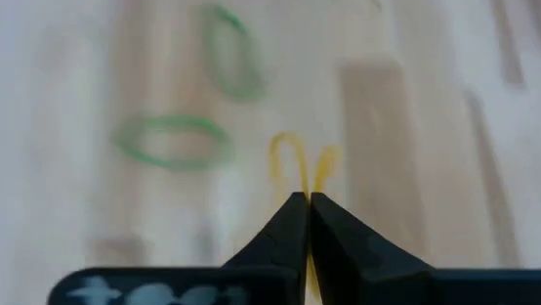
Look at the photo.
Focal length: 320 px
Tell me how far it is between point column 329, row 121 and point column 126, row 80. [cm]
14.5 centimetres.
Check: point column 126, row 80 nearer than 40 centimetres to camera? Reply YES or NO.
YES.
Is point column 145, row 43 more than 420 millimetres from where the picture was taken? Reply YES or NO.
NO.
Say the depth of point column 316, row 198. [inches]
3.9 inches.
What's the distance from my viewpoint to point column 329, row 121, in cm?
21.5 centimetres.
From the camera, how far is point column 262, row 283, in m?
0.035 metres.
